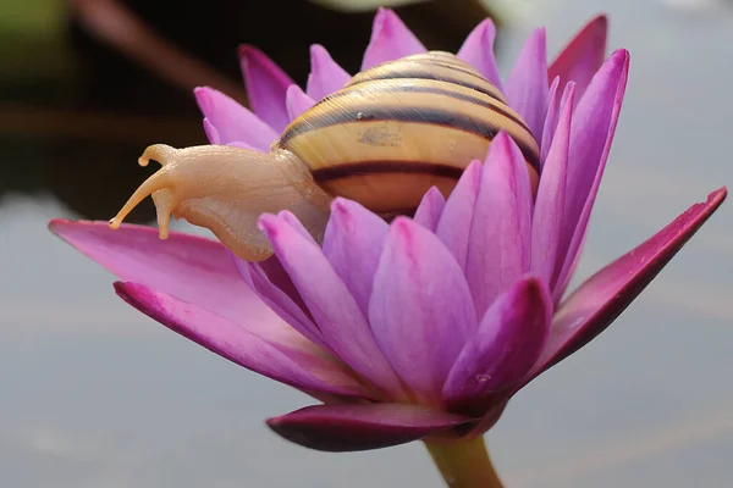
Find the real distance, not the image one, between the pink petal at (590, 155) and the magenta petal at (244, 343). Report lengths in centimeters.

5.2

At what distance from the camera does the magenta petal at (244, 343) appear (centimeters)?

15.4

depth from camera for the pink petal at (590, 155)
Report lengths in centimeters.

16.0

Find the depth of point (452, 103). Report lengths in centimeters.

15.4

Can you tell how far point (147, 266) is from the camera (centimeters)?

18.1

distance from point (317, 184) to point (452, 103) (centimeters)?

2.1

